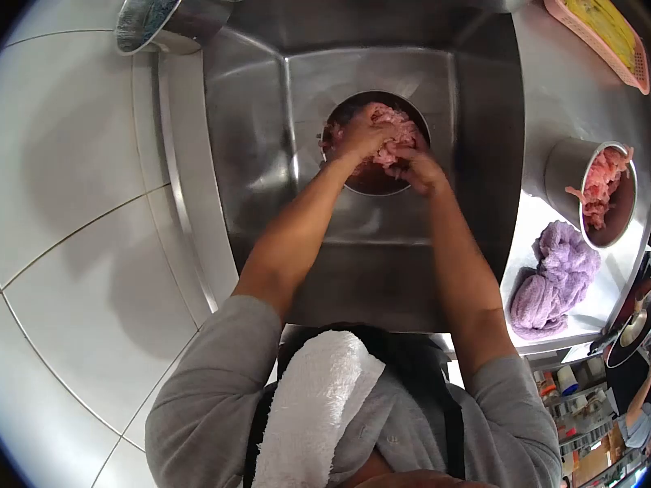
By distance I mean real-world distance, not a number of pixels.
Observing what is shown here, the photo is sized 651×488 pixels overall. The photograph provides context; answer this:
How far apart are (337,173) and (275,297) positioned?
20.2cm

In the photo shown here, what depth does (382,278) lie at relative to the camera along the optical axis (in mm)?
535

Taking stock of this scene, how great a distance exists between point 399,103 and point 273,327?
0.454 metres

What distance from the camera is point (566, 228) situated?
0.739 feet

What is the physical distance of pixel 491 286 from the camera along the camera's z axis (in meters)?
0.275

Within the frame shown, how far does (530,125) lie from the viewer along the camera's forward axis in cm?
19.5

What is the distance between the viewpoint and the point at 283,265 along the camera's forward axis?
32.7 centimetres

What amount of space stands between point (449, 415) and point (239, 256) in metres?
0.361

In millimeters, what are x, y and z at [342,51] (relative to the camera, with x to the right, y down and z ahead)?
(35, -437, 445)

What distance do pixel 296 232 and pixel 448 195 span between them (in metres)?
0.234

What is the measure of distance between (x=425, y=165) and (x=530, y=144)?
174 mm

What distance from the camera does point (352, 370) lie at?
0.176m

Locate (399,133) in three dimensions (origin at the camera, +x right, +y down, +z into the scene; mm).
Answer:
(130, -198, 401)

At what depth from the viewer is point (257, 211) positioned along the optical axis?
0.430 meters

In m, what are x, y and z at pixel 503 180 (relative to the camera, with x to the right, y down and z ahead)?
(0.333, -0.121, 0.374)

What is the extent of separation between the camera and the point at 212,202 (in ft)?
1.115

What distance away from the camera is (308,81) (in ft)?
1.648

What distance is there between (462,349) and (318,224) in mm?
267
